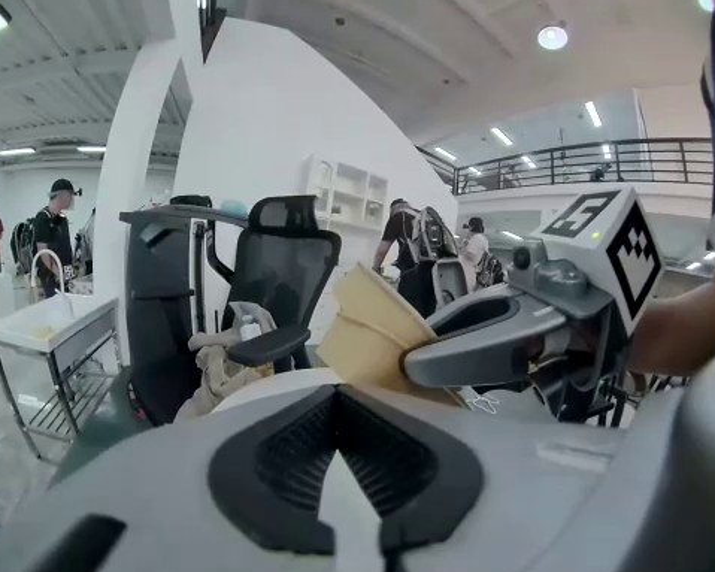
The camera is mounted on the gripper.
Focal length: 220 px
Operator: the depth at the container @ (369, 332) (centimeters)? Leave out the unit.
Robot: 16.7
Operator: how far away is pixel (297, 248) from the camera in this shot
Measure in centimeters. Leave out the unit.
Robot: 87.3
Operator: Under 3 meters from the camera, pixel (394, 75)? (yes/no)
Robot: No
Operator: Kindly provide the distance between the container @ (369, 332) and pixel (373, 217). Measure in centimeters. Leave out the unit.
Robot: 265.4
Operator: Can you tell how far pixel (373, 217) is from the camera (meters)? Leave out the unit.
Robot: 2.668
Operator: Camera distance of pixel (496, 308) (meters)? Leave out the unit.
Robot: 0.172
